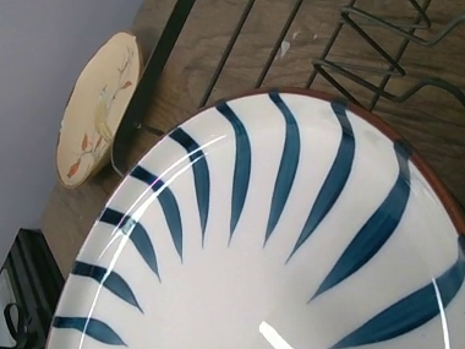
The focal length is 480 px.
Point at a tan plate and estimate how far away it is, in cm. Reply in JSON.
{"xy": [102, 93], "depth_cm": 61.0}
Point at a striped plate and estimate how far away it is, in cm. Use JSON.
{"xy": [208, 326], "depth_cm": 18.1}
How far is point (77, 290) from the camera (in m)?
0.22
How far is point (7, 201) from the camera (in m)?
0.71
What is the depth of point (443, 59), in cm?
27.6
